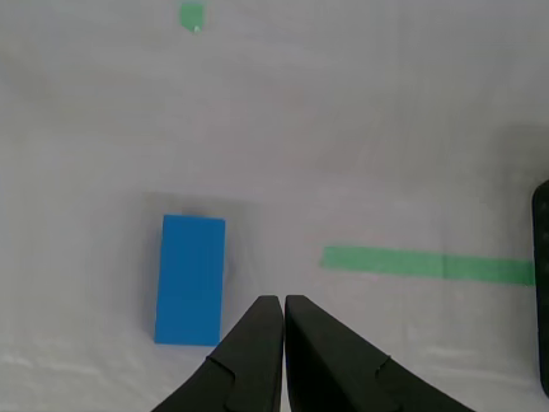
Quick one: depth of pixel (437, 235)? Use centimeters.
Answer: About 37.8 cm.
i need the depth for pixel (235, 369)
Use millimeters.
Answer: About 67 mm.
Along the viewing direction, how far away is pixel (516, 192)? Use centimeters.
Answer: About 40.0 cm.
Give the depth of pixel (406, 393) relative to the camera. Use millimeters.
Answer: About 63 mm.
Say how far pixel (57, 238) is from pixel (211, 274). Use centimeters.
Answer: About 11.0 cm.
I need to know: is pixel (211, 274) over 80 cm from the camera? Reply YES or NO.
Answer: NO.
